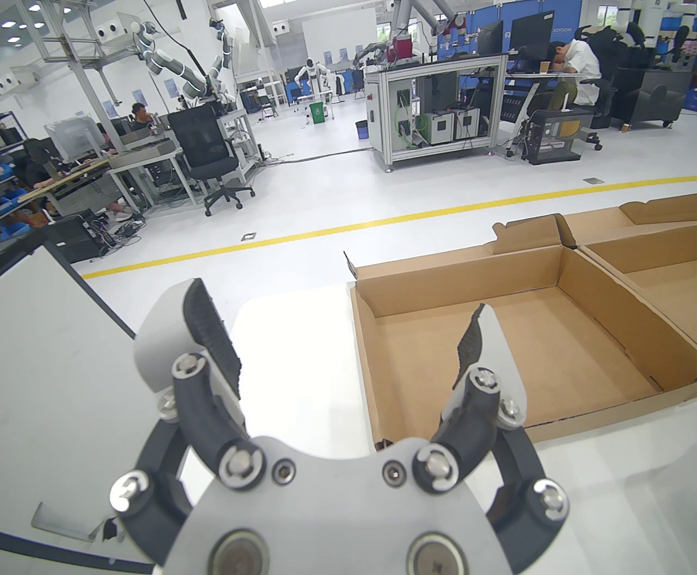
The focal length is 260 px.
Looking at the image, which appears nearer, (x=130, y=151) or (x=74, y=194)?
(x=74, y=194)

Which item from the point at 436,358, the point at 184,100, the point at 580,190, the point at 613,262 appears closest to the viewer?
the point at 436,358

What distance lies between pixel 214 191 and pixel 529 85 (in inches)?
146.39

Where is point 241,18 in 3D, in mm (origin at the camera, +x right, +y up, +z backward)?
(-1884, 5208, -4581)

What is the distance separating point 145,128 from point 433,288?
14.512 feet

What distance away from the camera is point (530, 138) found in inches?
97.19

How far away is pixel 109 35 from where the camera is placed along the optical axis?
2.70 meters

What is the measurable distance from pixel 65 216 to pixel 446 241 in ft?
12.04

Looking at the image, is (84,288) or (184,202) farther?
(184,202)

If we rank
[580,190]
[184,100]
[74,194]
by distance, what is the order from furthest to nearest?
[184,100] > [74,194] > [580,190]

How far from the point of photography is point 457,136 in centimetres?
275.6

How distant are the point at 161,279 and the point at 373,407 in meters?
2.30

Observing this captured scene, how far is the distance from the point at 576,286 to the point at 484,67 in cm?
340.2

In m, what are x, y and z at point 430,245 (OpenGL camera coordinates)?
(0.616, 0.311, -1.754)

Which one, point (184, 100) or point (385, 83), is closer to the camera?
point (385, 83)

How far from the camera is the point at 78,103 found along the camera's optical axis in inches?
125.55

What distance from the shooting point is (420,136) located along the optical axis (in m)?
2.84

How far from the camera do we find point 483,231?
1.78 metres

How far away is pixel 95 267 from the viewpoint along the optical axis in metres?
2.40

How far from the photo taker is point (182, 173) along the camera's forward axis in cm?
291.2

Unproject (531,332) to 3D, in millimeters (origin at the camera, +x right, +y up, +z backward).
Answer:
(253, -54, -336)

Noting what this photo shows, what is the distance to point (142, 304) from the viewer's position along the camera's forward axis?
1812 millimetres

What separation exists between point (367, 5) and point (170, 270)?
5.61m
